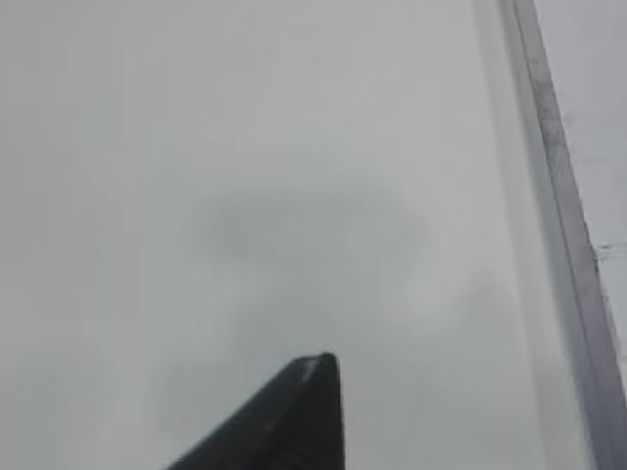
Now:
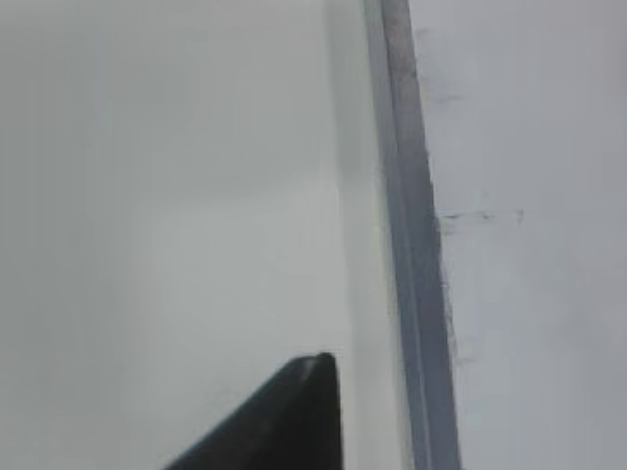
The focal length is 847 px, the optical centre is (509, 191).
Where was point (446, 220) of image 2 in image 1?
[601, 249]
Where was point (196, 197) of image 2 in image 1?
[400, 244]
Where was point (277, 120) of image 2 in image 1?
[459, 187]
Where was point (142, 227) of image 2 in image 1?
[361, 267]
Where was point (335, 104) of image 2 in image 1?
[504, 172]
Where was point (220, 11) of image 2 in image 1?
[414, 119]
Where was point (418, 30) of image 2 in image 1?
[565, 116]
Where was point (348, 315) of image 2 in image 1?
[524, 324]
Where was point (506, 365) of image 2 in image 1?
out of view
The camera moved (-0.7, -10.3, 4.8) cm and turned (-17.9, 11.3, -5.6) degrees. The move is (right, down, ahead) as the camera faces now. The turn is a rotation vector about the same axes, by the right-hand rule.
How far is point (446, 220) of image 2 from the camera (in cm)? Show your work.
Same point in image 1: (601, 249)
Lens distortion: small
With the camera's turn undone = (601, 249) rotated by (17.9, -11.3, 5.6) degrees = (440, -20)
Shift in y = -20 − 220 = -240 px
Pixels from centre = -20 − 191 = -211 px
Depth = (focal length × move down − pixels from centre × move ahead) ÷ shift = (847 × (-10.3) − (-211) × 4.8) ÷ (-240) = (-8724.1 − (-1012.8)) ÷ (-240) = -7711.3 ÷ (-240) = 32.1 cm
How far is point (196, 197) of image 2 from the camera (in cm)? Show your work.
Same point in image 1: (400, 244)
Lens distortion: small
With the camera's turn undone = (400, 244) rotated by (17.9, -11.3, 5.6) degrees = (224, -50)
Shift in y = -50 − 197 = -247 px
Pixels from centre = -50 − 191 = -241 px
Depth = (focal length × move down − pixels from centre × move ahead) ÷ shift = (847 × (-10.3) − (-241) × 4.8) ÷ (-247) = (-8724.1 − (-1156.8)) ÷ (-247) = -7567.3 ÷ (-247) = 30.6 cm
